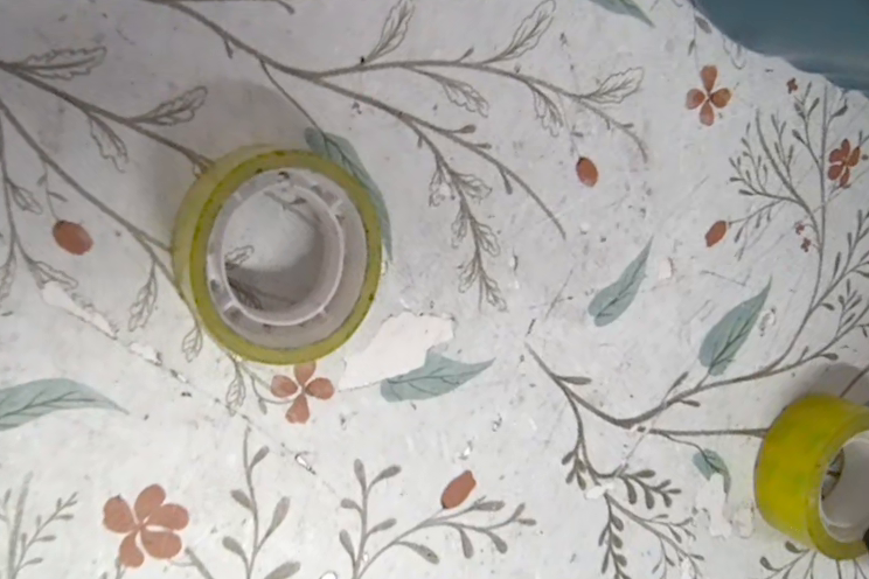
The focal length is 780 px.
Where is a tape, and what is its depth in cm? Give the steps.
Pixel: (834, 469)
Opposite edges: (799, 540), (867, 407)
Span in the image = √((867 − 799)² + (540 − 407)²) = 149 px
Actual span ≈ 4.5 cm
Distance from the camera = focal length × actual span ÷ span in the image = 780 × 4.5 ÷ 149 = 23.6 cm
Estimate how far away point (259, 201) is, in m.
0.175
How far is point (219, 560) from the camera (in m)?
0.189
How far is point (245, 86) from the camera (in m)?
0.170
